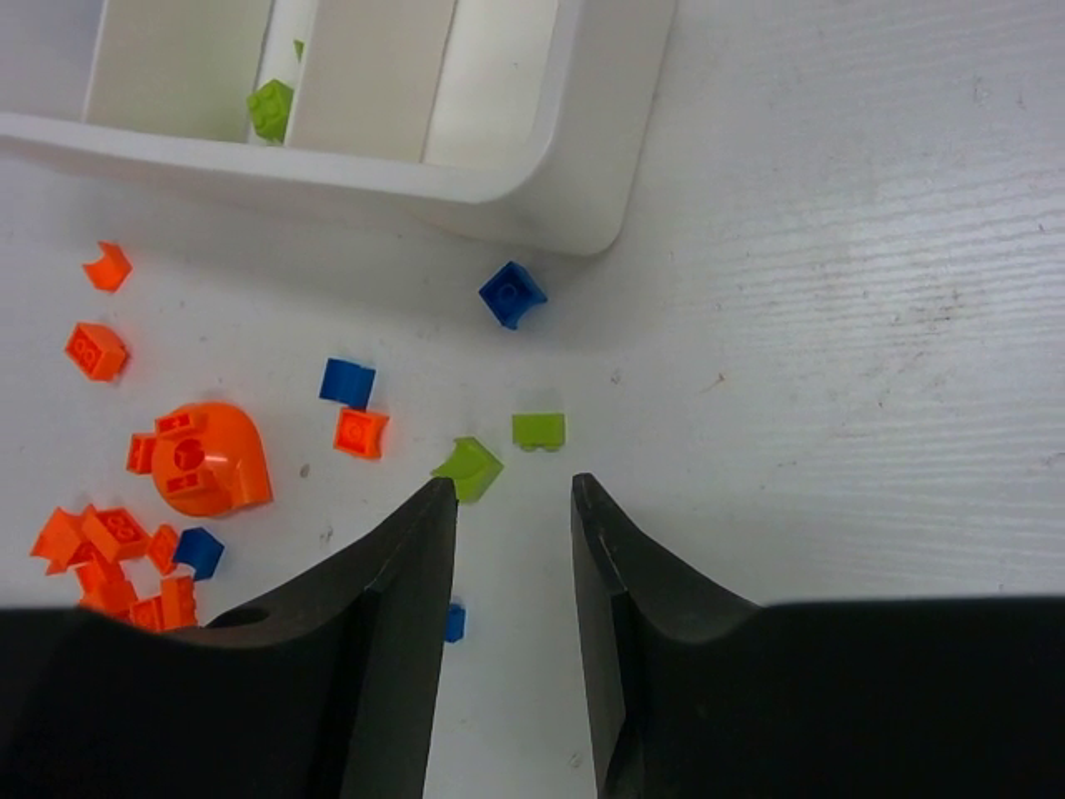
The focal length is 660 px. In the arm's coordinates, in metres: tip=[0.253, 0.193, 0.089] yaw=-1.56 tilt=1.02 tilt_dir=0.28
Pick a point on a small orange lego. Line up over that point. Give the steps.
Small orange lego: pixel (360, 428)
Going straight down, the gripper lands at: (605, 480)
Error right in the image: about -0.089 m
Error up in the image: about 0.019 m
Image right, in the arm's axes = (cos(yaw), sin(yaw)) = (cos(-1.56), sin(-1.56)) = (0.011, -1.000)
Image up, in the arm's axes = (-sin(yaw), cos(yaw)) = (1.000, 0.011)
Move = error right * image right + error up * image up = -0.089 * (0.011, -1.000) + 0.019 * (1.000, 0.011) = (0.018, 0.089) m
New position = tip + move = (0.253, 0.193) + (0.018, 0.089) = (0.271, 0.282) m
Distance to move = sqrt(0.018^2 + 0.089^2) = 0.091 m
Already lined up (within 0.02 m)? 0.091 >= 0.02, so no
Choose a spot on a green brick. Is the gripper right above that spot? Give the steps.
Green brick: pixel (538, 431)
Going straight down, the gripper lands at: (605, 480)
Error right in the image: about -0.021 m
Error up in the image: about 0.016 m
Image right, in the arm's axes = (cos(yaw), sin(yaw)) = (cos(-1.56), sin(-1.56)) = (0.011, -1.000)
Image up, in the arm's axes = (-sin(yaw), cos(yaw)) = (1.000, 0.011)
Move = error right * image right + error up * image up = -0.021 * (0.011, -1.000) + 0.016 * (1.000, 0.011) = (0.016, 0.021) m
New position = tip + move = (0.253, 0.193) + (0.016, 0.021) = (0.269, 0.214) m
Distance to move = sqrt(0.016^2 + 0.021^2) = 0.026 m
Lined up (within 0.02 m)? 0.026 >= 0.02, so no
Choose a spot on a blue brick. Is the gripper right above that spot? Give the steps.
Blue brick: pixel (511, 292)
Going straight down, the gripper lands at: (605, 480)
Error right in the image: about -0.028 m
Error up in the image: about 0.062 m
Image right, in the arm's axes = (cos(yaw), sin(yaw)) = (cos(-1.56), sin(-1.56)) = (0.011, -1.000)
Image up, in the arm's axes = (-sin(yaw), cos(yaw)) = (1.000, 0.011)
Move = error right * image right + error up * image up = -0.028 * (0.011, -1.000) + 0.062 * (1.000, 0.011) = (0.062, 0.029) m
New position = tip + move = (0.253, 0.193) + (0.062, 0.029) = (0.315, 0.222) m
Distance to move = sqrt(0.062^2 + 0.029^2) = 0.068 m
Lined up (within 0.02 m)? 0.068 >= 0.02, so no
